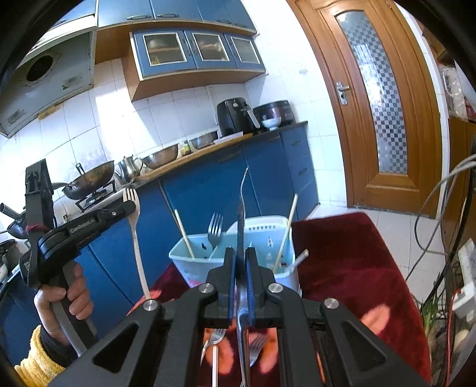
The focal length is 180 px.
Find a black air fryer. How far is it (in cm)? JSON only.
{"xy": [235, 114], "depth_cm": 113.2}
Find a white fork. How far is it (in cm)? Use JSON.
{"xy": [129, 194], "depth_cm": 23.7}
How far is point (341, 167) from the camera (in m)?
1.34
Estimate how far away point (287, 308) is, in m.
0.07
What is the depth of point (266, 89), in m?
1.44
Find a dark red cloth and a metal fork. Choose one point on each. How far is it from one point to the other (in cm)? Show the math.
Dark red cloth: at (349, 265), depth ≈ 30.2 cm
Metal fork: at (217, 219), depth ≈ 29.7 cm
Offset across the image ≈ 27.3 cm
Depth offset = 30.2 − 29.7 = 0.5 cm
Straight-line distance = √(offset across the image² + depth offset²) = √(27.3² + 0.5²) = 27.3 cm
